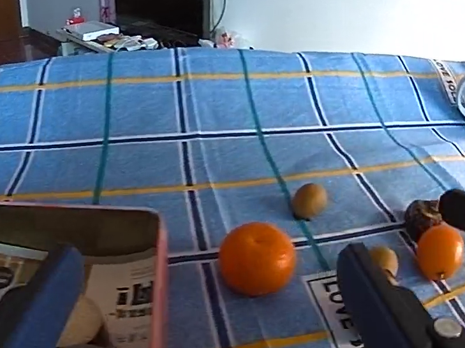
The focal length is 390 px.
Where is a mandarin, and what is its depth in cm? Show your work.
Position in the image: (258, 259)
Opposite edges: (217, 259), (296, 259)
Apparent size = 296 - 217 = 79 px
Physical size ~ 4.6 cm
Distance from the camera = focal length * physical size / apparent size = 390 * 4.6 / 79 = 22.7 cm
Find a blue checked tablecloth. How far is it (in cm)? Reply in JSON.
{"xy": [219, 118], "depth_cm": 40.3}
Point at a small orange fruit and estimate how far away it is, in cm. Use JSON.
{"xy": [441, 252], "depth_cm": 21.9}
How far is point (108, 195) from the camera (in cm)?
30.5
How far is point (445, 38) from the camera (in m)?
1.04
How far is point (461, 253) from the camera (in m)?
0.22
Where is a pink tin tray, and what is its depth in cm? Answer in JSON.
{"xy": [155, 347], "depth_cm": 14.5}
